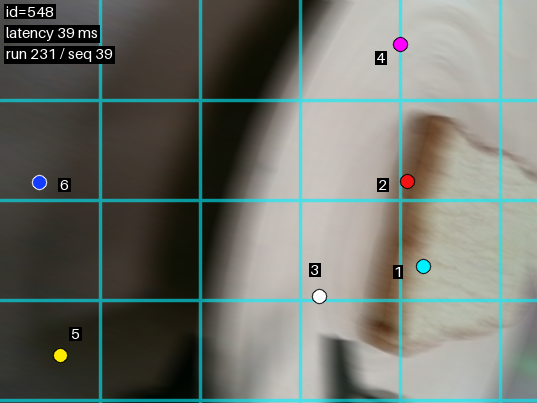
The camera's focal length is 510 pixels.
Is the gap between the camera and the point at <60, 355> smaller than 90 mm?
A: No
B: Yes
A: No
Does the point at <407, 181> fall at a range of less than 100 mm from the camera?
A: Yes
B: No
B: No
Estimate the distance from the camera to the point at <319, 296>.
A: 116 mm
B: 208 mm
B: 208 mm
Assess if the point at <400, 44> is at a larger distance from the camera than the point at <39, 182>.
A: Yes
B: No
A: Yes
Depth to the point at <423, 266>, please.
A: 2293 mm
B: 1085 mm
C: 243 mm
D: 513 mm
C: 243 mm
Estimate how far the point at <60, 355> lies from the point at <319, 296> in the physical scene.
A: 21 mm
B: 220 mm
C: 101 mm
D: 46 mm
C: 101 mm
